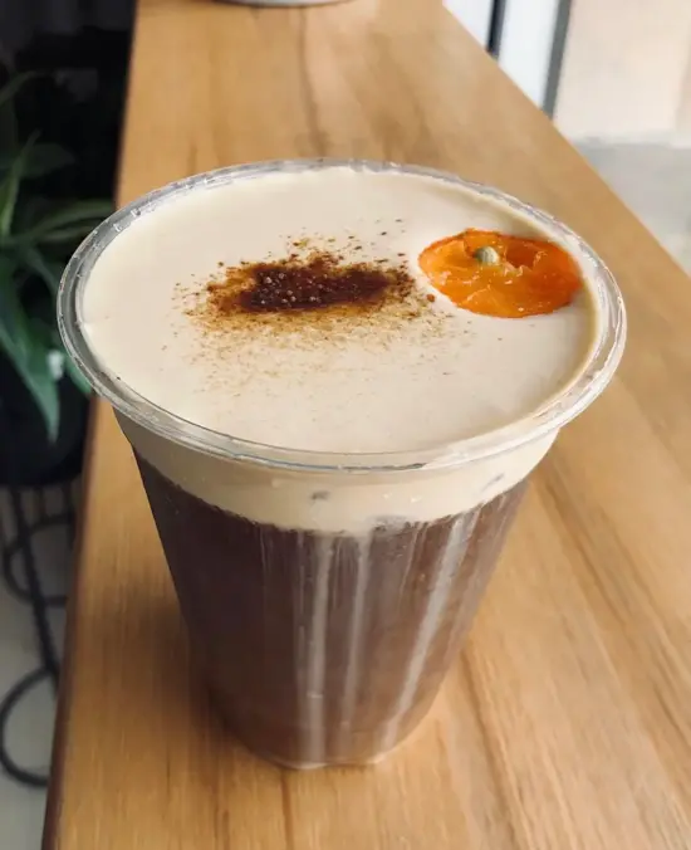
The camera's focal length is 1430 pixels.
Q1. does the camera sit more than 100 millimetres from the clear plastic cup
True or false?
A1. true

Q2. Please estimate how far the clear plastic cup located at x=329, y=532 lies from the orange fruit garnish located at x=501, y=273. Answer in a sentence.
A2. The actual distance between the clear plastic cup located at x=329, y=532 and the orange fruit garnish located at x=501, y=273 is close to 68 millimetres.

Q3. Range to the orange fruit garnish? Tell me briefly.
A3. The depth of the orange fruit garnish is 276 millimetres.

Q4. Has the foam layer got more than 380 millimetres of space between it and the camera? True or false?
A4. false

